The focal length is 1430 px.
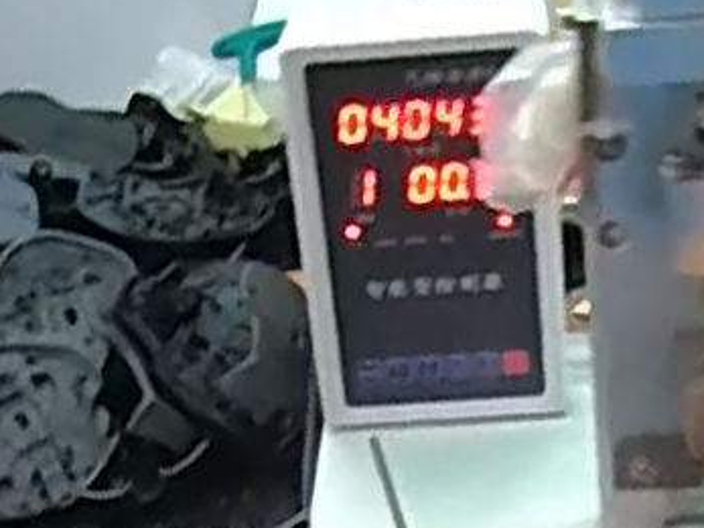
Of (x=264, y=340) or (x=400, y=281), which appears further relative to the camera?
(x=264, y=340)

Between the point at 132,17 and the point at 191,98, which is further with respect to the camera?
the point at 132,17

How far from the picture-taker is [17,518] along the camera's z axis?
60.6 centimetres

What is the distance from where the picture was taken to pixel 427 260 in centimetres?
60.9

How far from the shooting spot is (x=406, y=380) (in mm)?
628

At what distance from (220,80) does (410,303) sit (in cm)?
50.6

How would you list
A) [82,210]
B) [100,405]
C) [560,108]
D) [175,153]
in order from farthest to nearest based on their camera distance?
[175,153]
[82,210]
[100,405]
[560,108]

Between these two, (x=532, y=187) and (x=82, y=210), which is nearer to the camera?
(x=532, y=187)

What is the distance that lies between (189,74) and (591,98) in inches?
28.05

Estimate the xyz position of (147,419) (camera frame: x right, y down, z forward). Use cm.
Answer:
(-8.8, 6.7, 62.7)

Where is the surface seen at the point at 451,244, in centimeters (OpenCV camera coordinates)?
(4.2, -0.8, 60.6)

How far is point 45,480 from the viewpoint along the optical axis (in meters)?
0.625

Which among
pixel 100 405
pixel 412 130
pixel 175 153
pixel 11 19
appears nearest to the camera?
pixel 412 130

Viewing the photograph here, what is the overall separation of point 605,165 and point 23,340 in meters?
0.377

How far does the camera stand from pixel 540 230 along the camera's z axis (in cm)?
60.2

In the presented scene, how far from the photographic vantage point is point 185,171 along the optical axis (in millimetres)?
911

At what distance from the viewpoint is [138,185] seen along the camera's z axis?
85.7 cm

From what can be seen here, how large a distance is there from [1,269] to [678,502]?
39.4 cm

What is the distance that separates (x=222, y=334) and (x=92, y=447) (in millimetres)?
118

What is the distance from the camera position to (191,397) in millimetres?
636

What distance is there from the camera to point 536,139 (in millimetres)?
423

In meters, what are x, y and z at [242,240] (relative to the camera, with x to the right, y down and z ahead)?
(-0.063, -0.014, 0.830)
